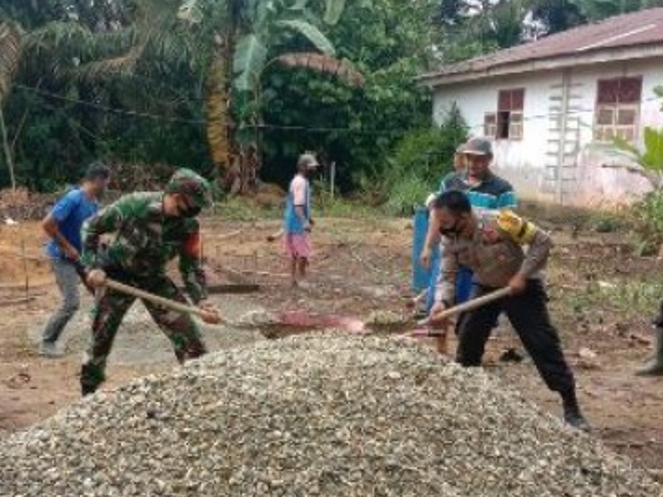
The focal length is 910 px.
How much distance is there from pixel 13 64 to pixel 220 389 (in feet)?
40.1

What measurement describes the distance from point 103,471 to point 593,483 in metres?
1.76

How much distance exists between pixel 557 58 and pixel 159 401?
11.7m

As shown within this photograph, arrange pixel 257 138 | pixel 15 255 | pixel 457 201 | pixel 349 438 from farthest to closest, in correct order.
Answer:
pixel 257 138 → pixel 15 255 → pixel 457 201 → pixel 349 438

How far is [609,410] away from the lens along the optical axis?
16.3 feet

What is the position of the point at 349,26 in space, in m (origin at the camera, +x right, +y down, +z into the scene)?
(0.34, -4.30, 17.63)

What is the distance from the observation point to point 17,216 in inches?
545

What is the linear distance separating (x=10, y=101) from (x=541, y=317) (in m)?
13.7

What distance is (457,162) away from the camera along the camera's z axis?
6004 millimetres

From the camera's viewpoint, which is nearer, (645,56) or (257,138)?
(645,56)

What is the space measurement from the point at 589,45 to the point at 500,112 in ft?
9.34

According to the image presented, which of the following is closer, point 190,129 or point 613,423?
point 613,423

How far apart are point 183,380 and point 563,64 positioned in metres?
11.5

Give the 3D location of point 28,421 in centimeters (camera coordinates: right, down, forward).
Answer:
(-156, 90, 462)

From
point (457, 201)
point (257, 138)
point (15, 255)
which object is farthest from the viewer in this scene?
point (257, 138)

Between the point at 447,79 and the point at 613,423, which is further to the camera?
the point at 447,79

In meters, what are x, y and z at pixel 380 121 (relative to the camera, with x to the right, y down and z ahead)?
(0.95, -2.46, 17.71)

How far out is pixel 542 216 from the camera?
1430 cm

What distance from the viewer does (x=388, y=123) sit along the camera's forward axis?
1775 centimetres

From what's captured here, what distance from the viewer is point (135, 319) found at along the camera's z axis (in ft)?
23.5

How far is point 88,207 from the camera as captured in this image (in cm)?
543

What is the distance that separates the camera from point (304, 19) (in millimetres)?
15233

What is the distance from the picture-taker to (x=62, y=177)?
55.1ft
